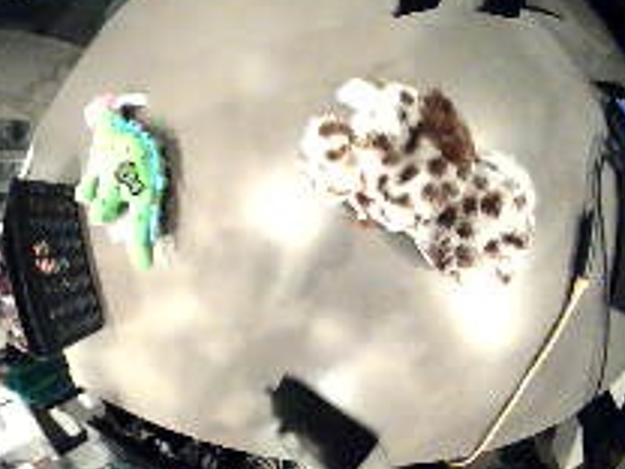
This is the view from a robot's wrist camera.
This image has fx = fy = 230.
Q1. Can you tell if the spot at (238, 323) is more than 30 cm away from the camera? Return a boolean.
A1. false

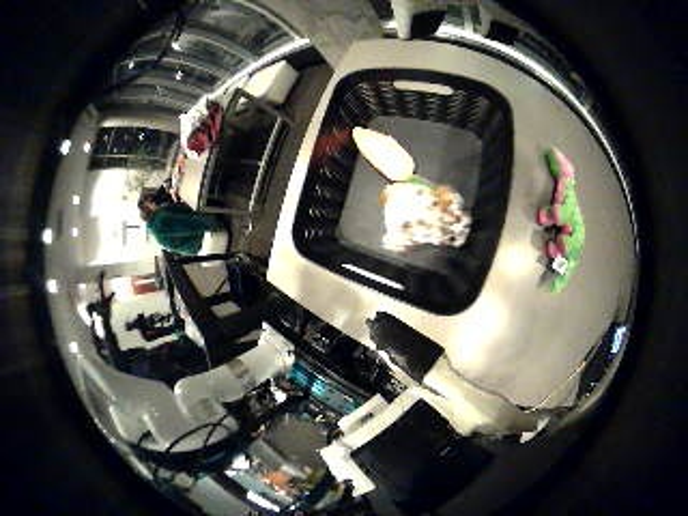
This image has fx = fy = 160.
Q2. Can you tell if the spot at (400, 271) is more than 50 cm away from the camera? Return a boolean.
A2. false

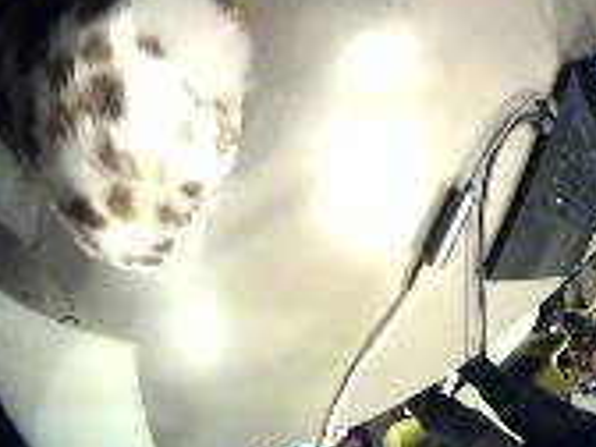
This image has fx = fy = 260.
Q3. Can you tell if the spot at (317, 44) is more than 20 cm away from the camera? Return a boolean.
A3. false

